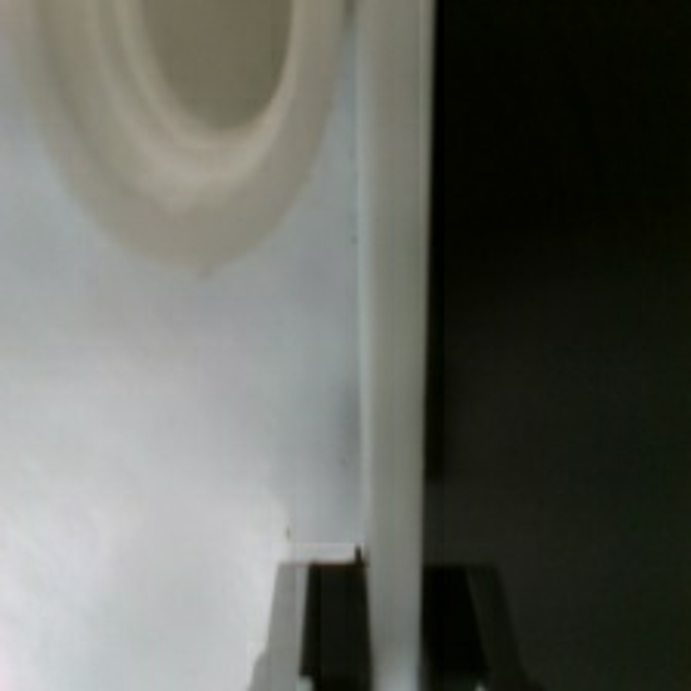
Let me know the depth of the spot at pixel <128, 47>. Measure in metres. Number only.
0.075
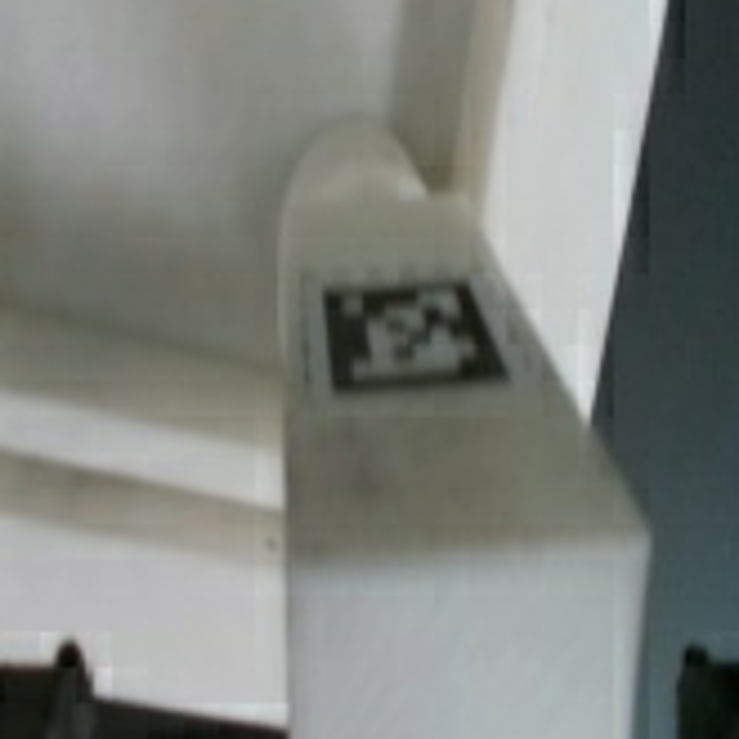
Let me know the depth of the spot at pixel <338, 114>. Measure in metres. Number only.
0.147
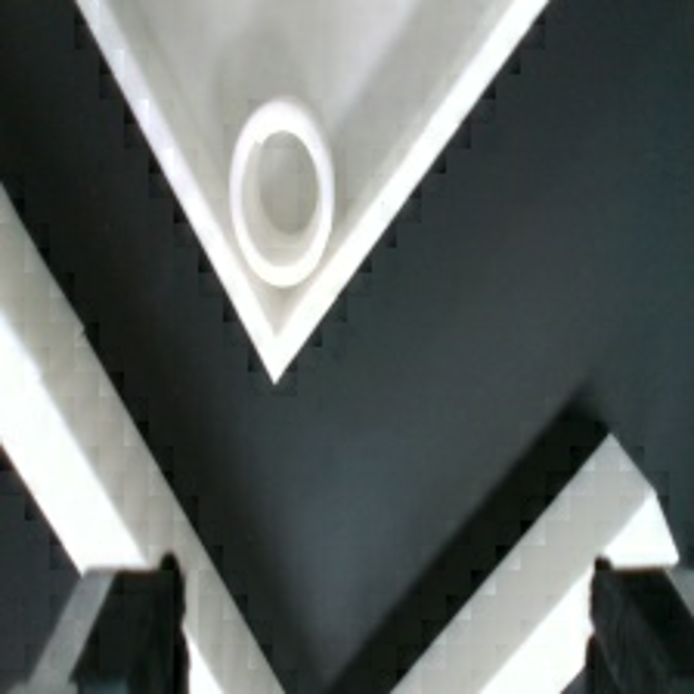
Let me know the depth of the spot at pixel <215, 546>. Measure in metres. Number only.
0.205
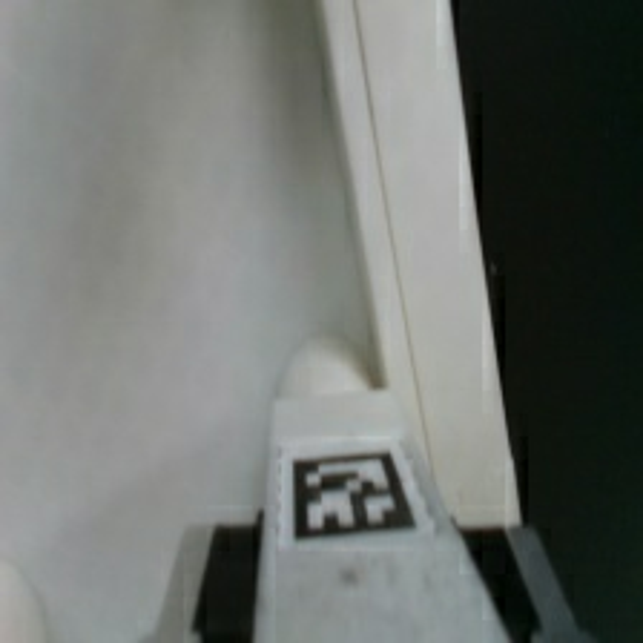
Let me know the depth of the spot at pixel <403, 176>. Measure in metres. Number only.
0.111
